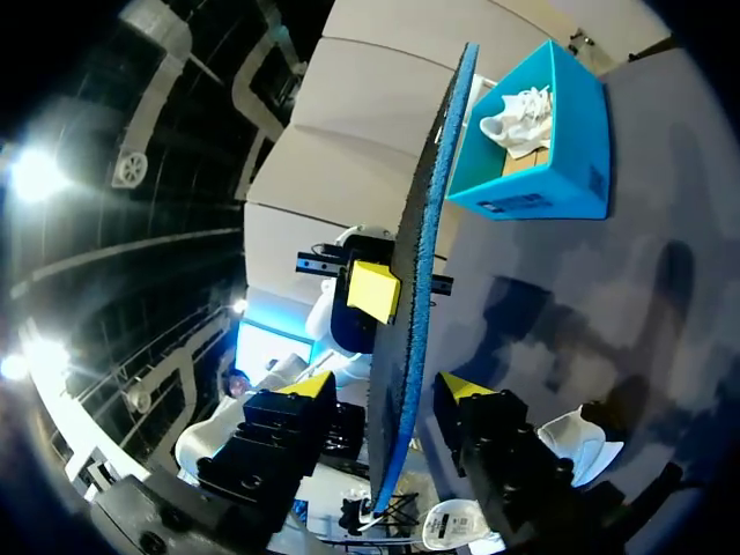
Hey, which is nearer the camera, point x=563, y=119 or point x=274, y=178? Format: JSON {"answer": "point x=563, y=119"}
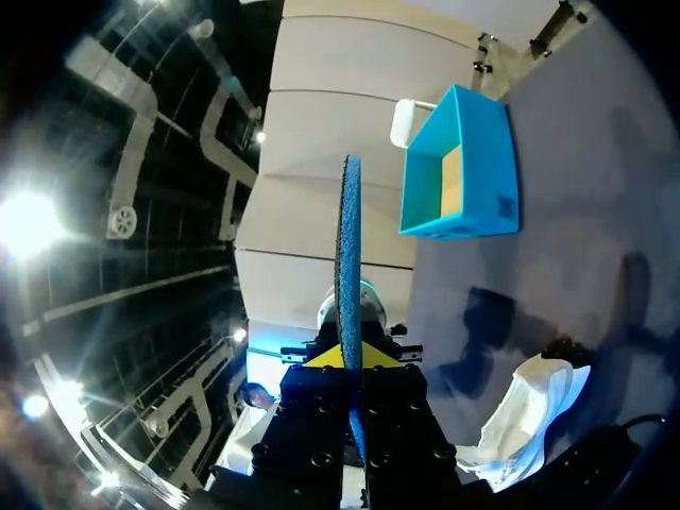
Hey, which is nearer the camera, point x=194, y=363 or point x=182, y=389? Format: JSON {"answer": "point x=182, y=389"}
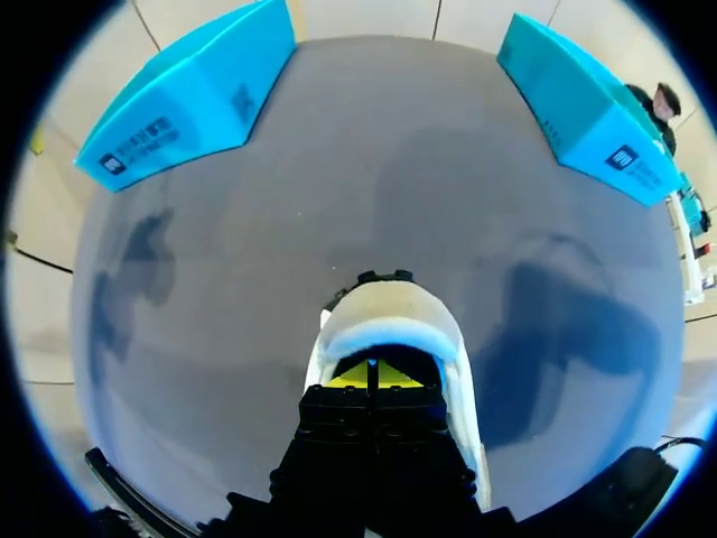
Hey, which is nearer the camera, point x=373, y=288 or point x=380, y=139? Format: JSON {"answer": "point x=373, y=288"}
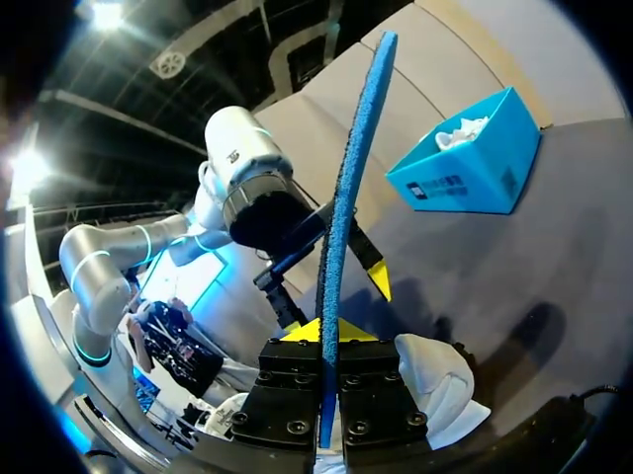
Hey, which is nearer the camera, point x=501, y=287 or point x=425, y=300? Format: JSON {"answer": "point x=501, y=287"}
